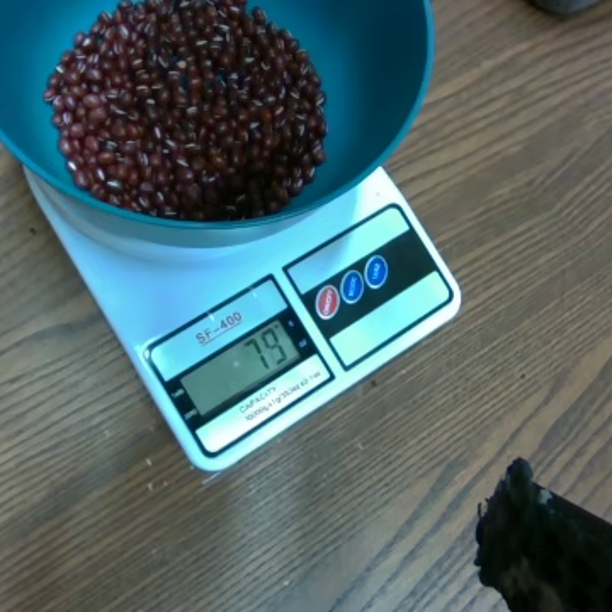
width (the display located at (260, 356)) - 0.02 meters
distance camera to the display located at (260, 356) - 0.25 meters
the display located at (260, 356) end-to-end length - 0.05 meters
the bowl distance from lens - 0.23 meters
